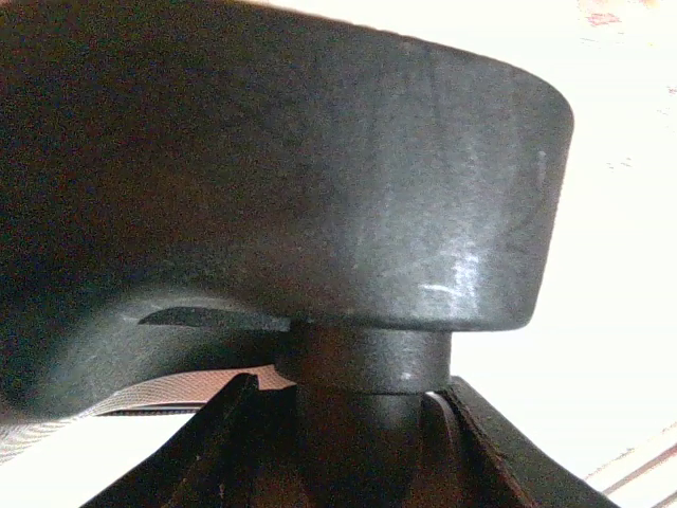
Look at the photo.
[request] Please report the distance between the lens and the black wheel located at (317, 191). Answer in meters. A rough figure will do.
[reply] 0.06 m.
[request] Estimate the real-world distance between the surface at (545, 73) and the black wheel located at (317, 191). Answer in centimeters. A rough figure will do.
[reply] 30 cm.
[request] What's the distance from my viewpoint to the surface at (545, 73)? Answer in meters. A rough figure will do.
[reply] 0.29 m.
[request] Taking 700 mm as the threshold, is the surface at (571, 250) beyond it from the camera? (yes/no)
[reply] No.
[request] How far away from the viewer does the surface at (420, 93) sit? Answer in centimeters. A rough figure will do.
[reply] 6 cm.
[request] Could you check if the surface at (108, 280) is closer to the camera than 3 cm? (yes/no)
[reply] No.
